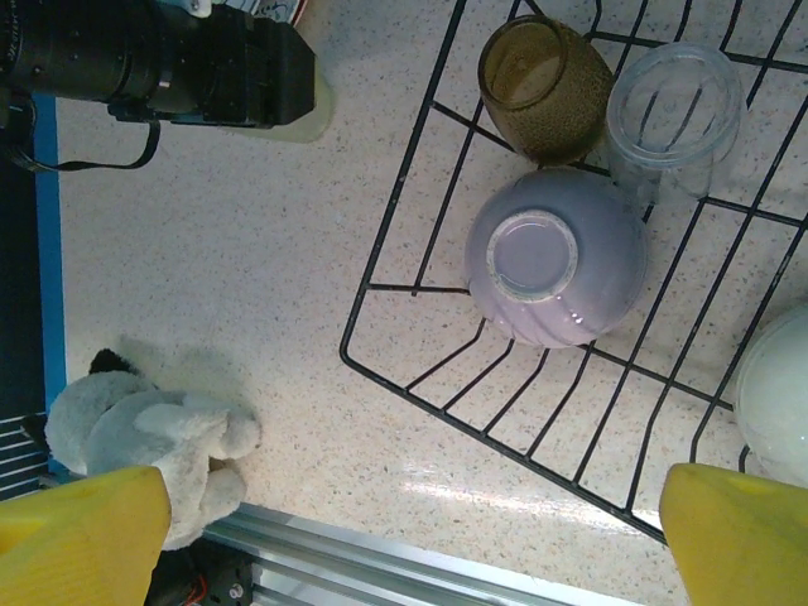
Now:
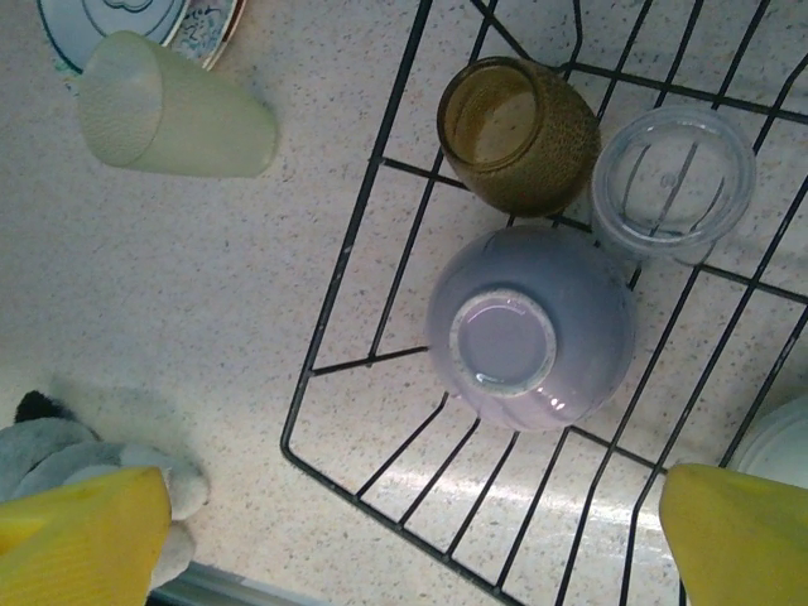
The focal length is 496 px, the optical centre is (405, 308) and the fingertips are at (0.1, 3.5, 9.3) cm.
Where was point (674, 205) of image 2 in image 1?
[681, 138]
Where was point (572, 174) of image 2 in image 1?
[592, 118]
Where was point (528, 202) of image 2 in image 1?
[554, 143]
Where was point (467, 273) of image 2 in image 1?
[501, 205]
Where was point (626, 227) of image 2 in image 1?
[638, 148]
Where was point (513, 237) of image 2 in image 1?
[541, 174]
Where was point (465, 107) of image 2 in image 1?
[502, 63]
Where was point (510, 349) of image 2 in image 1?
[538, 260]
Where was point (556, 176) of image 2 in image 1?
[577, 117]
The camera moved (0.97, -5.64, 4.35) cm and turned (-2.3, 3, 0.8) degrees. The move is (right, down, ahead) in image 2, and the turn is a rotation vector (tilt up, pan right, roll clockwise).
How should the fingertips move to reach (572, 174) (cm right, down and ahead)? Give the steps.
Match in image 1: (592, 118)
Lens distortion: small
With the camera's turn undone = (592, 118) rotated by (2.3, -3, -0.8) degrees = (563, 96)
Shift in y = 96 - 174 = -78 px
Pixels from centre = 96 - 308 = -212 px
Depth = (focal length * move down - pixels from centre * move ahead) / shift = (496 * (-5.64) - (-212) * 4.35) / (-78) = (-2797.44 - (-922.2)) / (-78) = -1875.24 / (-78) = 24.0 cm
Right of the camera = (x - centre x) * depth / focal length = (572 - 405) * 24.0 / 496 = 8.1 cm
Down from the camera = (y - centre y) * depth / focal length = (174 - 308) * 24.0 / 496 = -6.5 cm
Offset = (right, down, depth) - fingertips = (8.1, -6.5, 24.0) - (0.1, 3.5, 9.3) = (8.0, -10.0, 14.7) cm
Between the fingers? no
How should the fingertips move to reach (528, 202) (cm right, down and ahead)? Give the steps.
Match in image 1: (554, 143)
Lens distortion: small
With the camera's turn undone = (554, 143) rotated by (2.3, -3, -0.8) degrees = (526, 121)
Shift in y = 121 - 202 = -81 px
Pixels from centre = 121 - 308 = -187 px
Depth = (focal length * move down - pixels from centre * move ahead) / shift = (496 * (-5.64) - (-187) * 4.35) / (-81) = (-2797.44 - (-813.45)) / (-81) = -1983.99 / (-81) = 24.5 cm
Right of the camera = (x - centre x) * depth / focal length = (528 - 405) * 24.5 / 496 = 6.1 cm
Down from the camera = (y - centre y) * depth / focal length = (202 - 308) * 24.5 / 496 = -5.2 cm
Offset = (right, down, depth) - fingertips = (6.1, -5.2, 24.5) - (0.1, 3.5, 9.3) = (6.0, -8.7, 15.2) cm
Between the fingers? no
